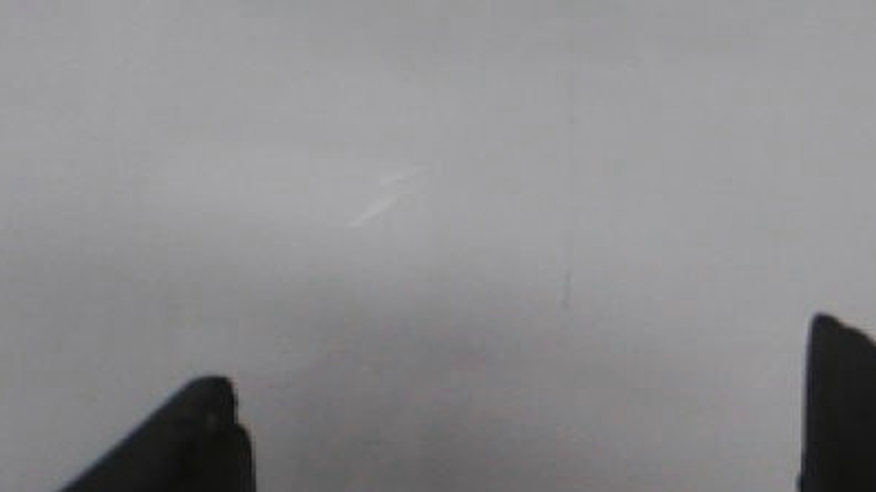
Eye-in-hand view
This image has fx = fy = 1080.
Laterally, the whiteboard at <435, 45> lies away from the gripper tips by 2.4 centimetres to the left.
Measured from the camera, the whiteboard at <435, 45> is 27.2 centimetres away.
